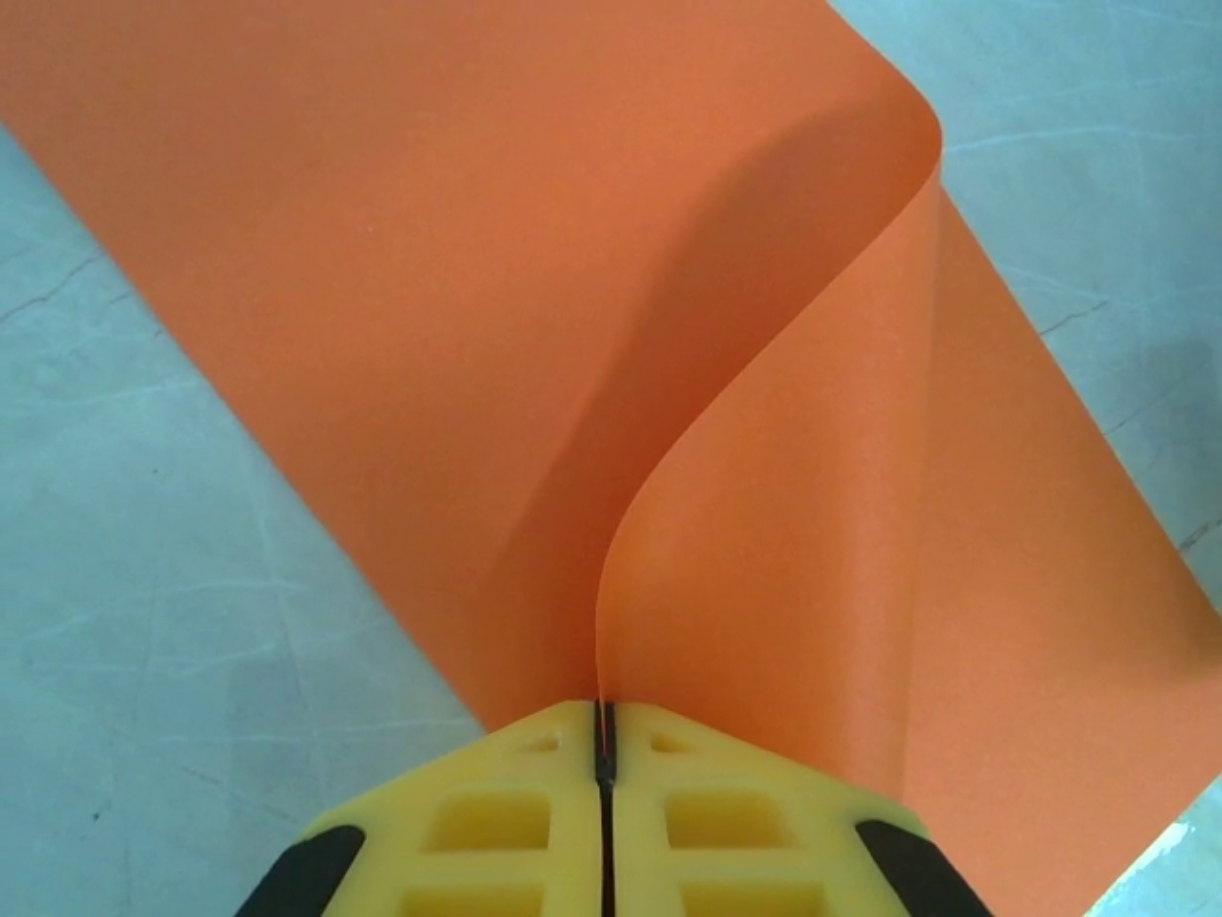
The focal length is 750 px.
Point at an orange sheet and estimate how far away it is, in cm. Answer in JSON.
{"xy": [604, 306], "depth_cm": 9.7}
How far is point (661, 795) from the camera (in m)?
0.068
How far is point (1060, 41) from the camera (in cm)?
11.0
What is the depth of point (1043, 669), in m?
0.109
